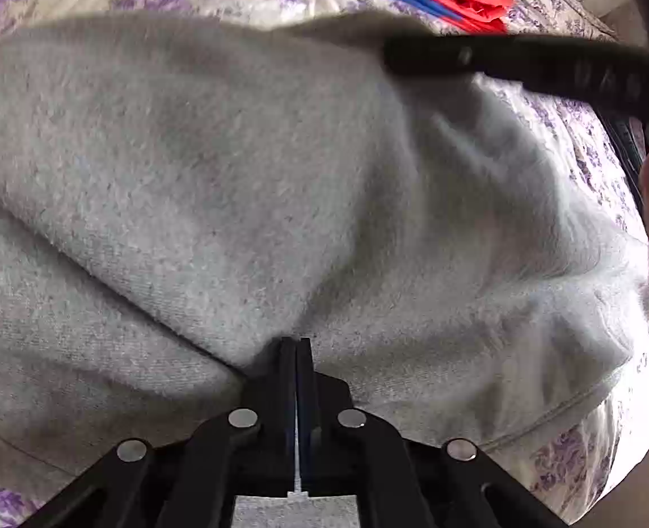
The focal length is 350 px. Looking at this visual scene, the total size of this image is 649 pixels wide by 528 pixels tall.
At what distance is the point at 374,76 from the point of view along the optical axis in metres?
0.128

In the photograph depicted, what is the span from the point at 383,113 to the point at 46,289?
5.26 inches

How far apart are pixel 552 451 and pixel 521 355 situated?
0.227ft

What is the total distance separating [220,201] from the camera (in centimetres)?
9.5

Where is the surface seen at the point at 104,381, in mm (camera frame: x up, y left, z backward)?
(-37, 68, -88)

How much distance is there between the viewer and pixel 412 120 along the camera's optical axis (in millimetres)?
133

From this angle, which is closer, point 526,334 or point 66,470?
point 66,470

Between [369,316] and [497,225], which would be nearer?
[369,316]

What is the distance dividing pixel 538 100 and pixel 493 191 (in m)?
0.322

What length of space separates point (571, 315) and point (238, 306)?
215 mm

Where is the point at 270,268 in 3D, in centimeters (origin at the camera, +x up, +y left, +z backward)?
(-0.1, 1.6, -10.4)

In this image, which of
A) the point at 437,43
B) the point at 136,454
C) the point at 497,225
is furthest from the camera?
the point at 497,225

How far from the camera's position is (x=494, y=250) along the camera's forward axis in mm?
149

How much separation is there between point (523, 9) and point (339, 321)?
0.743 meters

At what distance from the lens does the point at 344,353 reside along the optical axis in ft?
0.391

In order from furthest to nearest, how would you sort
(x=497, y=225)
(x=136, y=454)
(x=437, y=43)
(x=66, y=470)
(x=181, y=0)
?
(x=181, y=0) → (x=497, y=225) → (x=437, y=43) → (x=66, y=470) → (x=136, y=454)

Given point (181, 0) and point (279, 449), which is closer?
point (279, 449)

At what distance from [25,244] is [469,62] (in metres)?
0.165

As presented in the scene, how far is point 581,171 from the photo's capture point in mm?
335

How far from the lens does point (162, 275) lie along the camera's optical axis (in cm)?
8.6

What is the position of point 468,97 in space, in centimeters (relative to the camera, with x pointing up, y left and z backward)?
(7.4, -6.7, -13.6)

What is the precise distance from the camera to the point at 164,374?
92 millimetres

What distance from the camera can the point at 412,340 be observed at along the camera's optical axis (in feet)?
0.429
